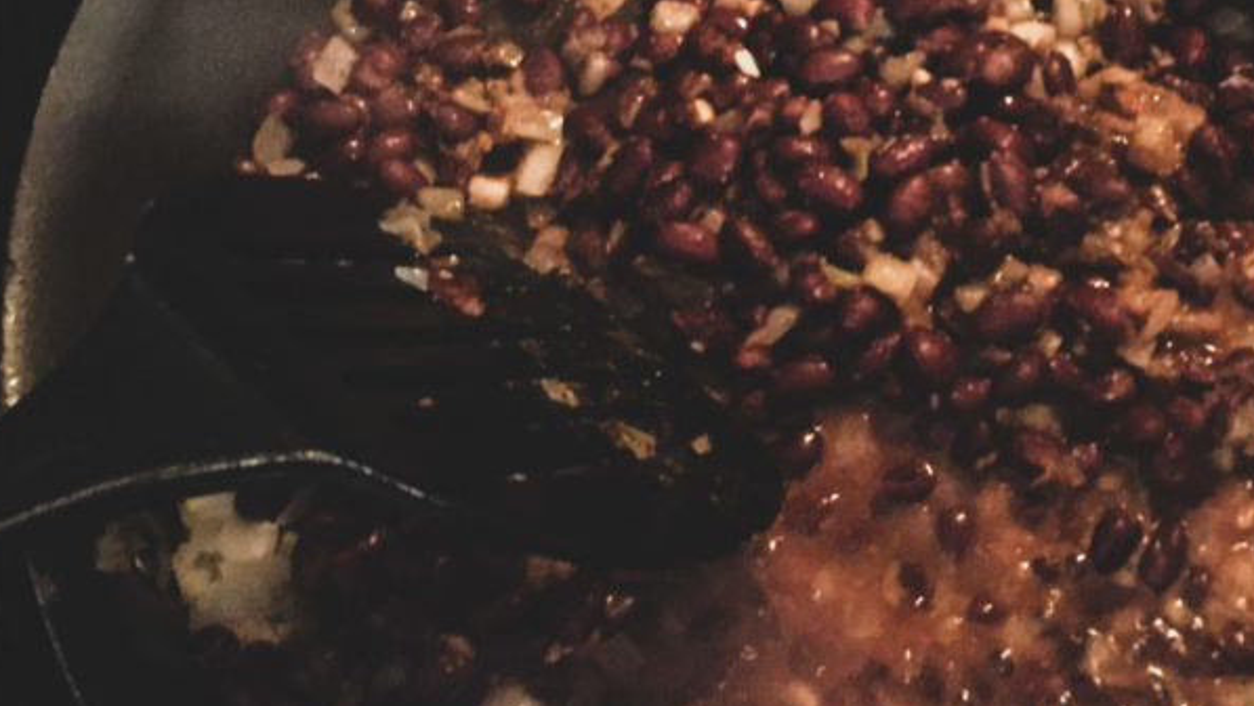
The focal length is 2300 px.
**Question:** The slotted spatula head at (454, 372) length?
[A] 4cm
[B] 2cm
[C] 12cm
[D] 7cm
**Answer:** [C]

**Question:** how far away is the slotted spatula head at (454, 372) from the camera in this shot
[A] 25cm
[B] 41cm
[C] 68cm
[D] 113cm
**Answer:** [B]

